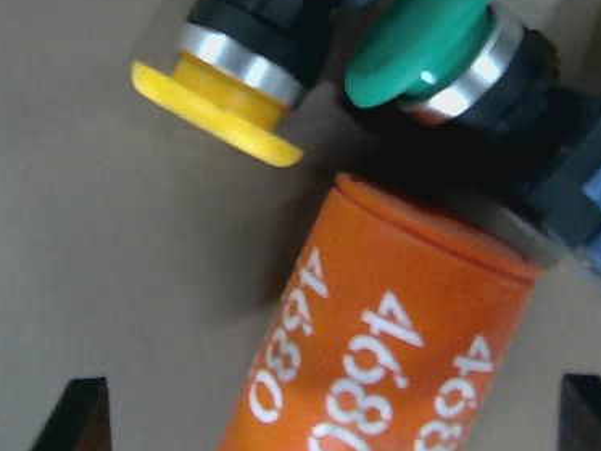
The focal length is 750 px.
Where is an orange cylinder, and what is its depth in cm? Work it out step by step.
Pixel: (393, 327)
Endpoints: (267, 335), (471, 423)
Size in the image = sqrt((471 - 267)^2 + (423 - 335)^2) = 222 px
Actual size: about 4.3 cm
Distance = focal length * actual size / size in the image = 750 * 4.3 / 222 = 14.5 cm
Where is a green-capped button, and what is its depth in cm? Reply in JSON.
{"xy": [429, 36], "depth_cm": 13.3}
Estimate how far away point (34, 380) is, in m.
0.175
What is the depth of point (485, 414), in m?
0.186
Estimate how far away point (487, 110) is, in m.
0.140
